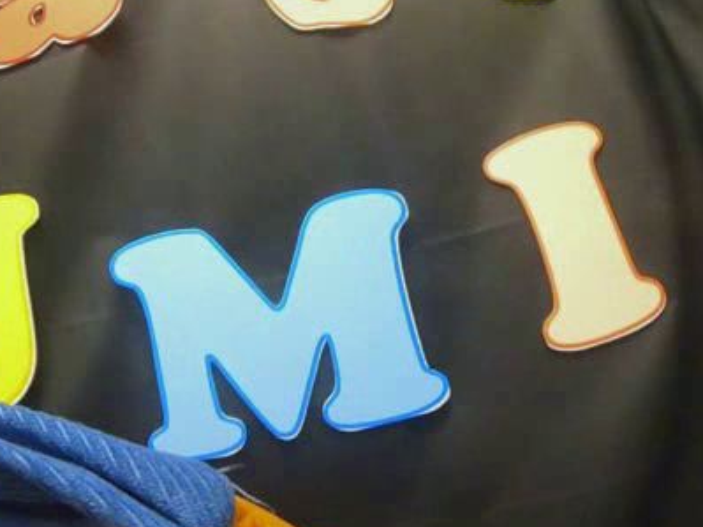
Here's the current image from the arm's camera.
1. Camera distance of the surface at (577, 520)?
64.6 cm from the camera.
2. Report the depth value at the surface at (430, 140).
Roughly 73.4 cm.
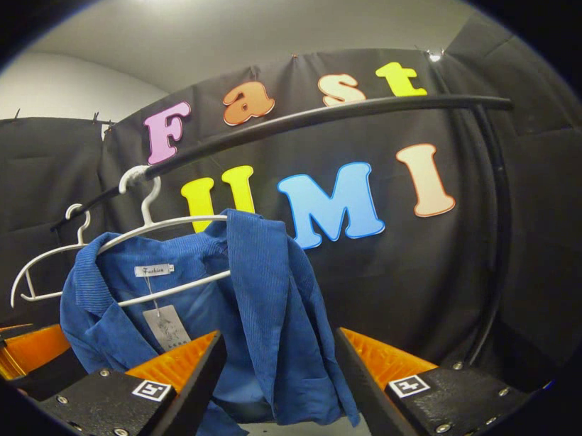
3. Camera distance of the surface at (157, 376)?
6.8 cm from the camera.
4. Report the depth value at the surface at (130, 178).
Roughly 25.5 cm.
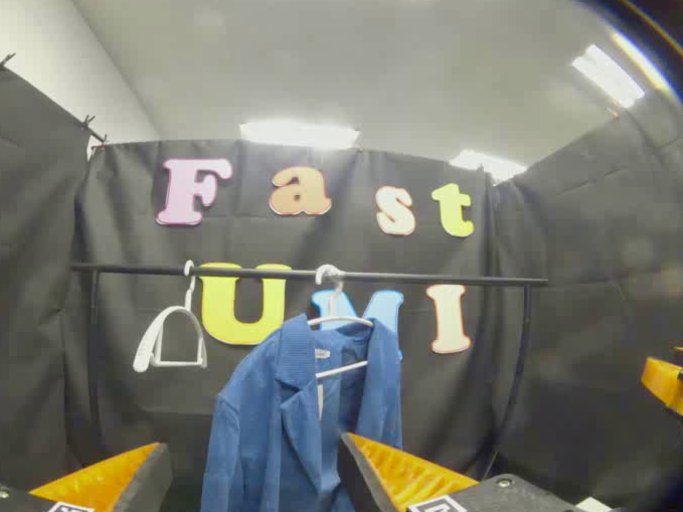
5. Camera distance of the surface at (465, 229)?
147.5 cm from the camera.
6. Report the depth value at the black rail at (411, 277).
Roughly 60.7 cm.
